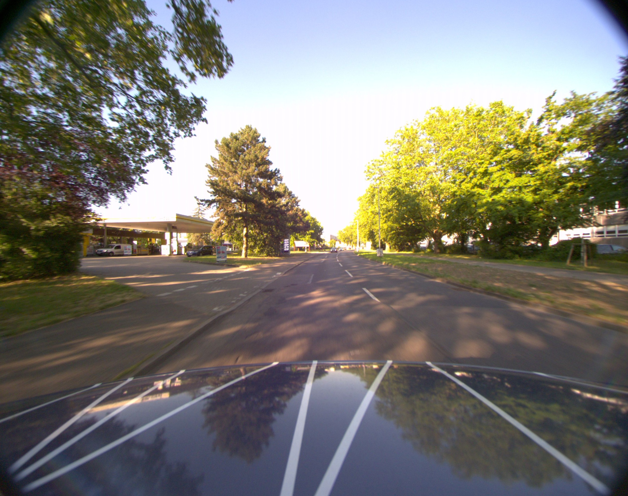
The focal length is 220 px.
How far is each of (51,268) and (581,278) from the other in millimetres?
25949

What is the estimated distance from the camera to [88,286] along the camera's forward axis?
8.68 metres

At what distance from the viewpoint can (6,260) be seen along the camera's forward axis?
25.6 ft

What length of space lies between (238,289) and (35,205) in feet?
38.1

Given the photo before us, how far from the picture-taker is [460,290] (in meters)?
8.92

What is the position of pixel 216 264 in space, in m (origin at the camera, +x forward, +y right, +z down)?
(18.78, -8.43, 1.19)

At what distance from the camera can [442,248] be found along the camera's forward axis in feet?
108

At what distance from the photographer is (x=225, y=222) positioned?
2731 centimetres

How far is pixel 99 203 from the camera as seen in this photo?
37.2ft

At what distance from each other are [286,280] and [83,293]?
24.2 ft

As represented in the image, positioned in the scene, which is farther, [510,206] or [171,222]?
[171,222]

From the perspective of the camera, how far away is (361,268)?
62.0ft

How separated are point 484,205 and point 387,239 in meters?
38.0

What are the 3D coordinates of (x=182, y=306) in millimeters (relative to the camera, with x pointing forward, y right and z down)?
(6481, -3896, 1631)

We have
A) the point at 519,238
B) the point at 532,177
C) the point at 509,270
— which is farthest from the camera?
the point at 532,177

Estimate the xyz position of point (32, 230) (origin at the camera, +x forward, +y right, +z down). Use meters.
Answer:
(8.45, -10.84, -0.77)

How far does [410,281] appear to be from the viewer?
12.3m

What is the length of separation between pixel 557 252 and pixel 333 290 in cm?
1950

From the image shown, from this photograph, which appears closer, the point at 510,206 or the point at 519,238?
the point at 510,206

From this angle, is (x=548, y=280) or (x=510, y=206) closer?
(x=548, y=280)

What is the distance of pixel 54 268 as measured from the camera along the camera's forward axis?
989cm

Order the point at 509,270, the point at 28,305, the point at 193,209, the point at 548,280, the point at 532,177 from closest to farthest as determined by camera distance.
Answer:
the point at 28,305 < the point at 548,280 < the point at 509,270 < the point at 532,177 < the point at 193,209

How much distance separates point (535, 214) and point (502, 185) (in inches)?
184
